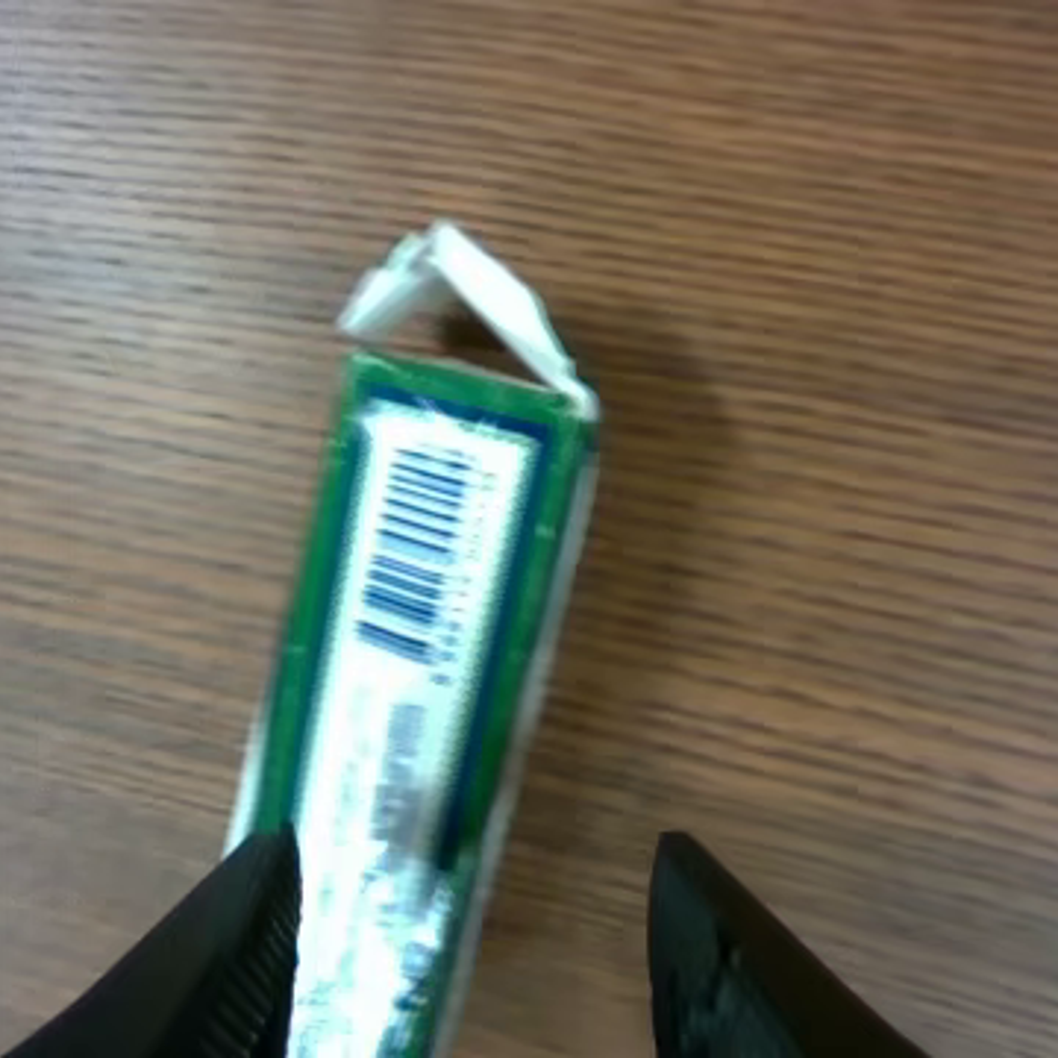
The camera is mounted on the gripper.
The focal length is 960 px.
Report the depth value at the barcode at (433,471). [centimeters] About 11.1 centimeters.
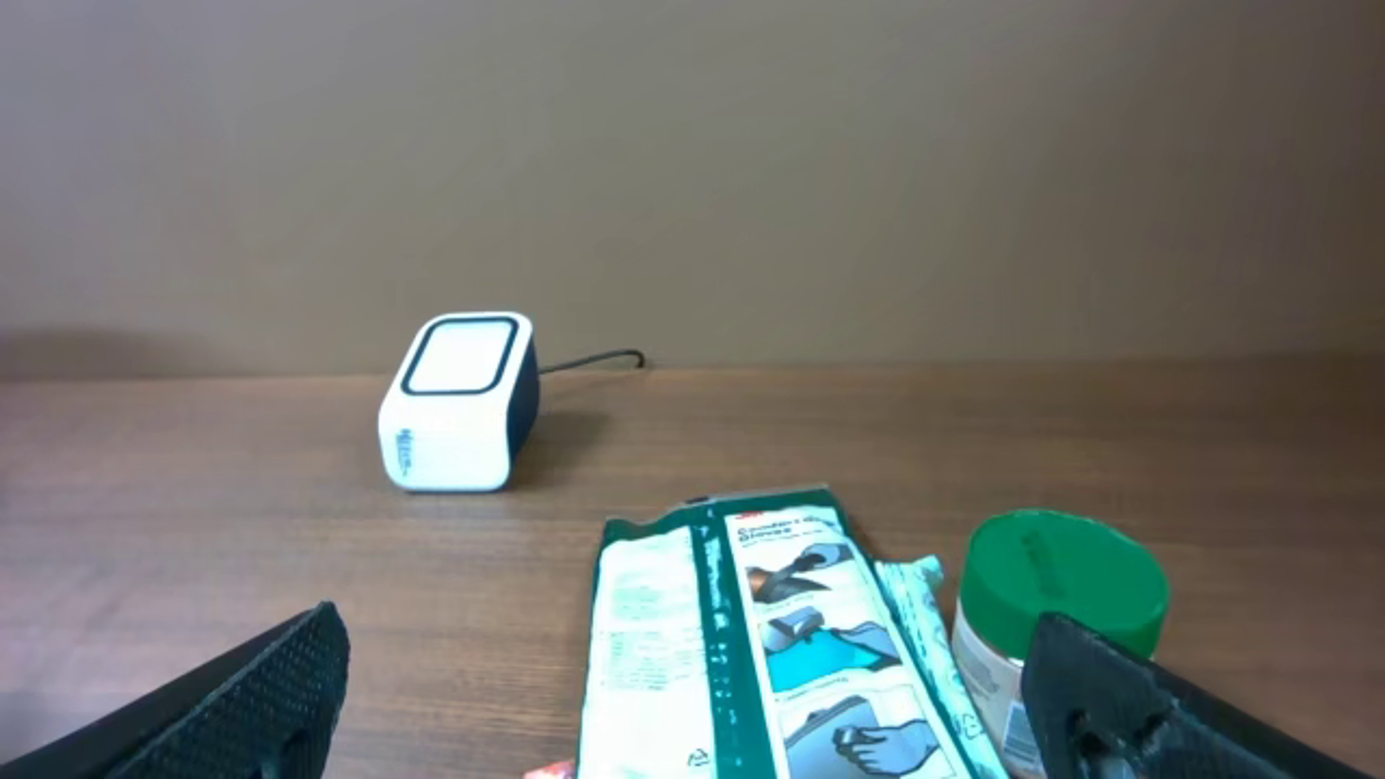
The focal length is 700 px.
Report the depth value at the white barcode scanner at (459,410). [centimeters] About 45.7 centimeters.
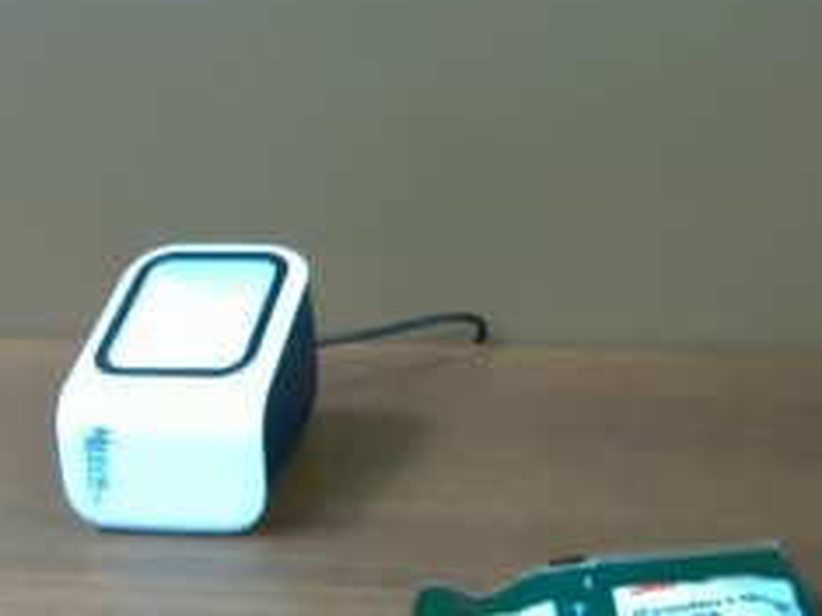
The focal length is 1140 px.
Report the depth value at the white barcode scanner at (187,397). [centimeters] About 45.9 centimeters.
